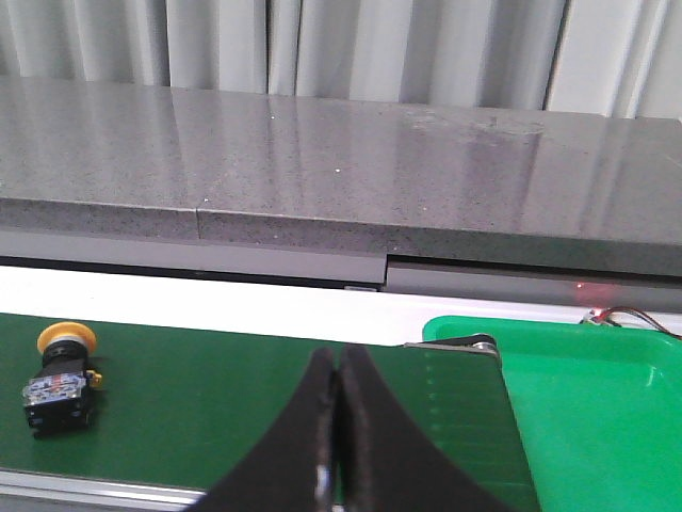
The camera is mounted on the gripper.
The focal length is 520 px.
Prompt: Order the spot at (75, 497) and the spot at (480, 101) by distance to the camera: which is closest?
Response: the spot at (75, 497)

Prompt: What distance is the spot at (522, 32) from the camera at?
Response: approx. 105.9 cm

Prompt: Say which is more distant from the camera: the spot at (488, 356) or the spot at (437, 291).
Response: the spot at (437, 291)

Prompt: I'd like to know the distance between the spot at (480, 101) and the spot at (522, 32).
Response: approx. 15.1 cm

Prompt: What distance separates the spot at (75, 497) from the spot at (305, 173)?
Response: approx. 48.4 cm

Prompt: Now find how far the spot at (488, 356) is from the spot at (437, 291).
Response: approx. 21.5 cm

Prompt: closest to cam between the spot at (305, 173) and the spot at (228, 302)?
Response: the spot at (228, 302)

